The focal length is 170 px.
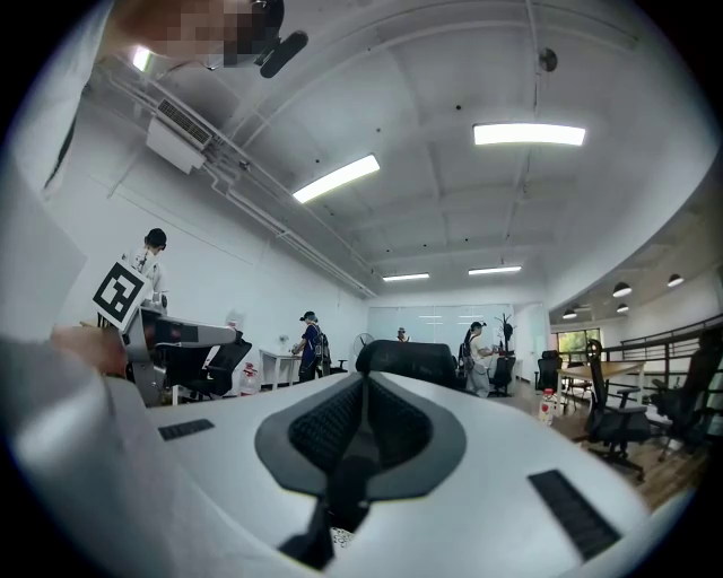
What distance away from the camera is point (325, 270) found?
12.341 feet

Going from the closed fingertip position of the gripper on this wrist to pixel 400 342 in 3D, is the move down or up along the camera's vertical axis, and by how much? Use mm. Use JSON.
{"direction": "down", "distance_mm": 156}

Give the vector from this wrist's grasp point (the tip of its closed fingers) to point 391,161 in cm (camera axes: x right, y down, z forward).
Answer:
(35.8, -177.5, 188.6)

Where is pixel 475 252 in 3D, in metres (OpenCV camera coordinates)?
(2.362, -0.781, 3.274)

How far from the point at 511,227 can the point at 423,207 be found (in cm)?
186.7

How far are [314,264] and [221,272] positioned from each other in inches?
70.82

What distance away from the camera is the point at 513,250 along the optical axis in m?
2.98

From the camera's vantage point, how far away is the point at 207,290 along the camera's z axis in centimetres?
177.3

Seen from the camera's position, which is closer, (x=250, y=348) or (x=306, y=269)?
(x=250, y=348)

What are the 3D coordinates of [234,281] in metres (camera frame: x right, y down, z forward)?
(-1.892, -0.097, 2.102)

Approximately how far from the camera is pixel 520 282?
3.24m

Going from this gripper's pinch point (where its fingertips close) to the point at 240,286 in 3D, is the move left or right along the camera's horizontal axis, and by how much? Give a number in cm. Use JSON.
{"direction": "left", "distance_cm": 183.4}

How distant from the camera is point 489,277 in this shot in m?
3.66

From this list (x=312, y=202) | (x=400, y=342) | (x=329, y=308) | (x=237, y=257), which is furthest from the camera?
(x=329, y=308)

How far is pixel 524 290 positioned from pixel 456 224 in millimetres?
2382

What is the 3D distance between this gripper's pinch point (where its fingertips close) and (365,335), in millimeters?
4511

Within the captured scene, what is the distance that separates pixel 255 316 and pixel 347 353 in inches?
97.24

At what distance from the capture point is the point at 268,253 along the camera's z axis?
2591mm

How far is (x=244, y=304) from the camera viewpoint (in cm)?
220.6

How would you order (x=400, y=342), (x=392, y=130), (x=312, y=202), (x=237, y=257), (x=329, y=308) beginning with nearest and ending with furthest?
(x=400, y=342)
(x=392, y=130)
(x=237, y=257)
(x=312, y=202)
(x=329, y=308)

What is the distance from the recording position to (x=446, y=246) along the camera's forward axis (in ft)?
11.62

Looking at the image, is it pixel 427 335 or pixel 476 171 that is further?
pixel 427 335

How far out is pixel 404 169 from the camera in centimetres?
208.9

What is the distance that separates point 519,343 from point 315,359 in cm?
418.4

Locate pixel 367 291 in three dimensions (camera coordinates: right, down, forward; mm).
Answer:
(56, 90, 4461)

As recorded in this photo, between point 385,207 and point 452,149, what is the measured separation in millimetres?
1422

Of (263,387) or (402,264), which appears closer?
(263,387)
